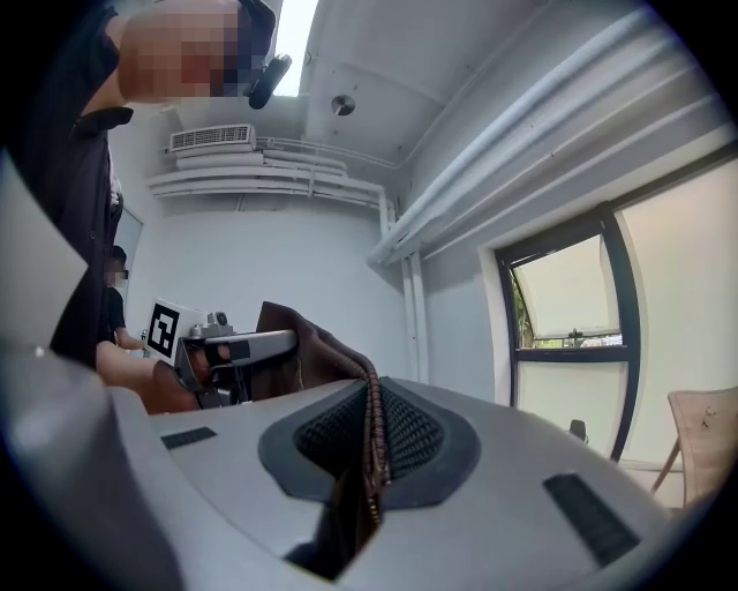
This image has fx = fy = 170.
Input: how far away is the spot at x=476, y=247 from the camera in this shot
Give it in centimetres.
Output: Estimated at 129.4 centimetres.
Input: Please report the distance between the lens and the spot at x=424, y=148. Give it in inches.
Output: Approximately 62.8 inches.
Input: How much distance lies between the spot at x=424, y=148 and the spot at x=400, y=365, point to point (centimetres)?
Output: Somewhere around 255.1 centimetres.
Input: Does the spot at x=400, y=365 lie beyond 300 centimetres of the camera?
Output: nope
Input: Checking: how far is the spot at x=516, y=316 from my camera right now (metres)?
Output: 1.211 metres or so.
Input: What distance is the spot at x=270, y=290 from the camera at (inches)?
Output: It's 66.5 inches away.
